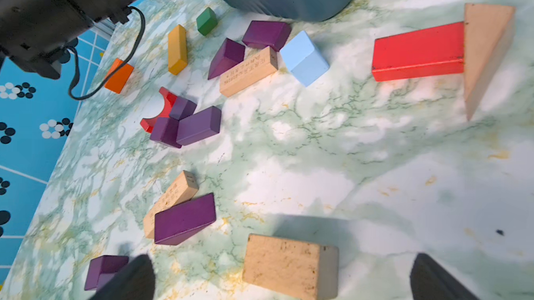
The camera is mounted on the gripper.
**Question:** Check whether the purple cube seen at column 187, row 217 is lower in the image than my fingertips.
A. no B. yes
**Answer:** A. no

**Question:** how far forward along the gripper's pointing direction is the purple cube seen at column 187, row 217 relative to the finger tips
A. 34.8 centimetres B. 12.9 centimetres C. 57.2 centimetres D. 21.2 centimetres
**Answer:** B. 12.9 centimetres

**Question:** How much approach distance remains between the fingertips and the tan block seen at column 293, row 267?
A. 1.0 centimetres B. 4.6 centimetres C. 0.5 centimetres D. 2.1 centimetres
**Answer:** B. 4.6 centimetres

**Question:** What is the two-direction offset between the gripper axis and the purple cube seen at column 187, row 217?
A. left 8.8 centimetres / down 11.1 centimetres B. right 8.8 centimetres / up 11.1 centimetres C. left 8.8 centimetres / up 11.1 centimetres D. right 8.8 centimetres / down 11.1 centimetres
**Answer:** A. left 8.8 centimetres / down 11.1 centimetres

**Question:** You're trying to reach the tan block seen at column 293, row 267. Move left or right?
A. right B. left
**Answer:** A. right

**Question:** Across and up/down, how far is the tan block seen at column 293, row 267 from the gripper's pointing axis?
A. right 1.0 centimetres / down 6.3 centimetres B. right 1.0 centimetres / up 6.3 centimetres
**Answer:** A. right 1.0 centimetres / down 6.3 centimetres

